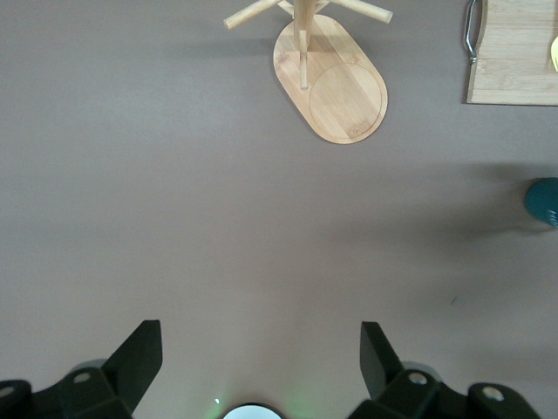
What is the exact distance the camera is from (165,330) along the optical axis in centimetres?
67.3

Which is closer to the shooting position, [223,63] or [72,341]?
[223,63]

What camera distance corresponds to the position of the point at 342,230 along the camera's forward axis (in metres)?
0.61

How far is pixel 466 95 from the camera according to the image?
0.56 meters

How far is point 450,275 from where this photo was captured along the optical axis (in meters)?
0.63

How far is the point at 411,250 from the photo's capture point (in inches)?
24.40

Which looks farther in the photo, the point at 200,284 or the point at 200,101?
the point at 200,284

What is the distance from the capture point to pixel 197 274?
2.112ft

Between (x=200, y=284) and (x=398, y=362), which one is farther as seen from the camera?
(x=200, y=284)

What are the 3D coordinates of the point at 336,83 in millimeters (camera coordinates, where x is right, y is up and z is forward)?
(90, 212, 551)

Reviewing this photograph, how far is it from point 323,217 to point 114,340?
490 mm

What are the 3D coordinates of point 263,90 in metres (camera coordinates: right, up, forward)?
(-0.030, 0.206, 0.566)

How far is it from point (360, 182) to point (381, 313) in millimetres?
259

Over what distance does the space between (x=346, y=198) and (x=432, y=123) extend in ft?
0.62

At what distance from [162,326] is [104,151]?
353 mm

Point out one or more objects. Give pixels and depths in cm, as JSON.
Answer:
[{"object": "cup", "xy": [544, 200], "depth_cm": 54.2}]

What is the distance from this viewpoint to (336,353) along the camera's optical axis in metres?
0.67

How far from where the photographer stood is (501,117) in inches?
22.15
